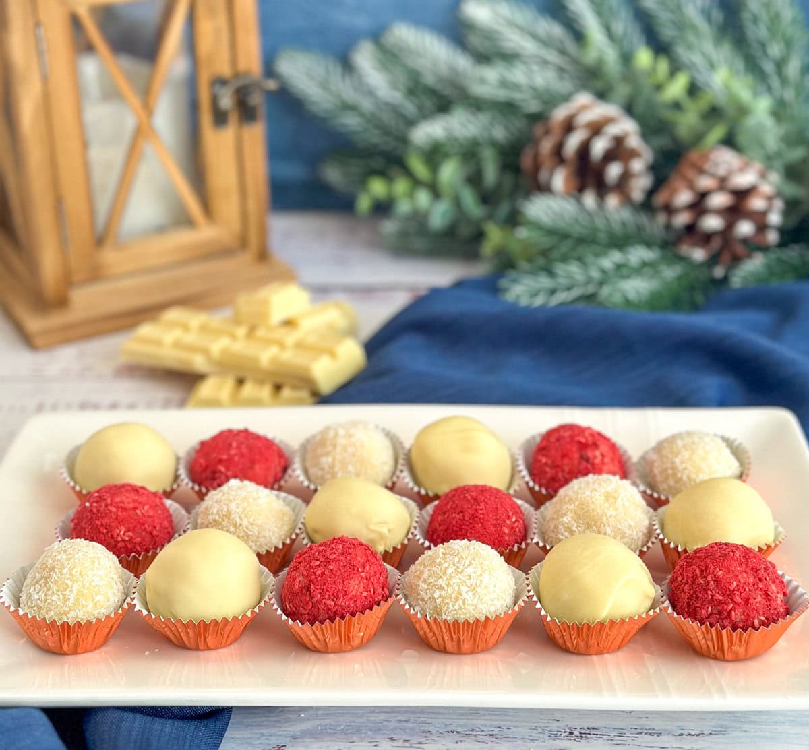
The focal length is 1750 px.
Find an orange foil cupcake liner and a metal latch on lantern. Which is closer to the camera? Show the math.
Orange foil cupcake liner: at (203, 628), depth: about 52.8 cm
Metal latch on lantern: at (239, 96), depth: about 76.3 cm
Depths: 52.8 < 76.3
Closer: orange foil cupcake liner
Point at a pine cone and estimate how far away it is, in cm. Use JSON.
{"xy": [590, 154], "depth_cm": 80.6}
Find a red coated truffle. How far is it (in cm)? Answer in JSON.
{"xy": [728, 587], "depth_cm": 52.7}
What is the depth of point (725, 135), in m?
0.833
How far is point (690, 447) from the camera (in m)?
0.605
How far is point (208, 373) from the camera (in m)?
0.741
